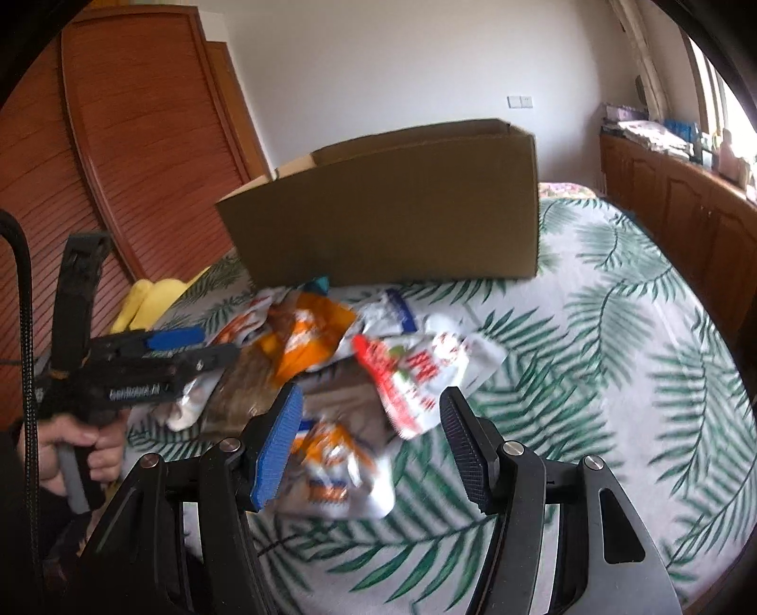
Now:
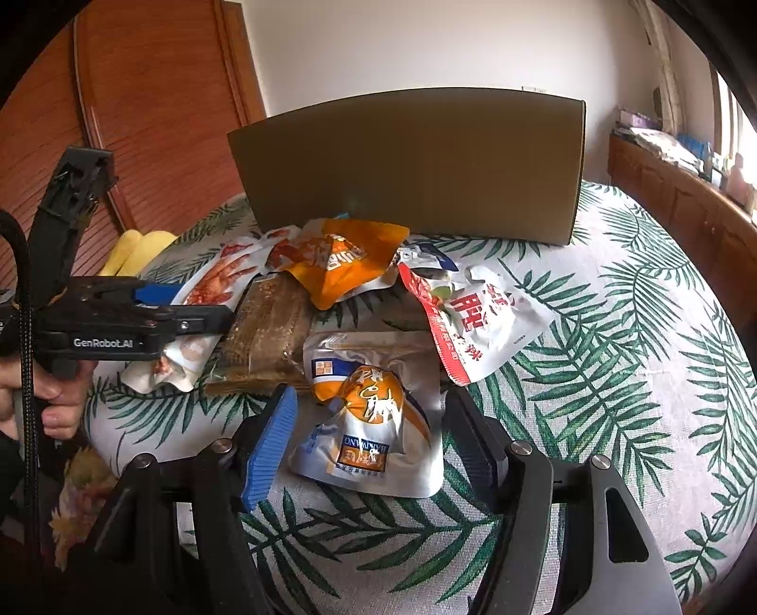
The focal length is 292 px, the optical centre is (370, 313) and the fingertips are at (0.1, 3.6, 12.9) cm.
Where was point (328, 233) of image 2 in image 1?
[297, 309]
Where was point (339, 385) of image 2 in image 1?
[302, 440]
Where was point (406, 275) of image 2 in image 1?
[360, 345]
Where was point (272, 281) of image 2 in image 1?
[249, 348]
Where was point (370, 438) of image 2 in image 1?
[329, 478]
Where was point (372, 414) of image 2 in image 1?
[328, 459]
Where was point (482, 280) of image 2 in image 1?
[434, 334]
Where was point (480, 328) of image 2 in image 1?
[434, 379]
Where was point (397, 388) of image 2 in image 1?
[347, 435]
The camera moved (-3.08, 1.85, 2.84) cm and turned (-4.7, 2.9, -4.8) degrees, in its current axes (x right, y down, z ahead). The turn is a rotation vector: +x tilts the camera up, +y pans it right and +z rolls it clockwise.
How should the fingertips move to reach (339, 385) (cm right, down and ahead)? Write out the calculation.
Match in image 1: (302, 440)
Lens distortion: too large to triangulate
Depth by eye ~ 12.3 cm
Right of the camera = (x - centre x) * depth / focal length = (339 - 370) * 12.3 / 292 = -1.3 cm
Down from the camera = (y - centre y) * depth / focal length = (385 - 313) * 12.3 / 292 = 3.0 cm
From the fingertips = (right, down, depth) - fingertips = (-1.3, 3.0, 12.3) - (0.1, 3.6, 12.9) = (-1.4, -0.6, -0.6) cm
Between the fingers? yes
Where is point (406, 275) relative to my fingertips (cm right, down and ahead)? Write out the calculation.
Match in image 1: (360, 345)
Lens distortion: small
With the camera's turn undone = (360, 345) rotated by (4.7, -2.9, 4.8) degrees = (344, 319)
Disparity in x = 344 - 406 = -62 px
Pixels from centre = 344 - 370 = -26 px
Depth = (focal length * move right - pixels from centre * move ahead) / disparity = (292 * (-3.08) - (-26) * 2.84) / (-62) = (-899.36 - (-73.84)) / (-62) = -825.52 / (-62) = 13.3 cm
Right of the camera = (x - centre x) * depth / focal length = (406 - 370) * 13.3 / 292 = 1.6 cm
Down from the camera = (y - centre y) * depth / focal length = (275 - 313) * 13.3 / 292 = -1.7 cm
From the fingertips = (right, down, depth) - fingertips = (1.6, -1.7, 13.3) - (0.1, 3.6, 12.9) = (1.5, -5.3, 0.4) cm
Between the fingers? no
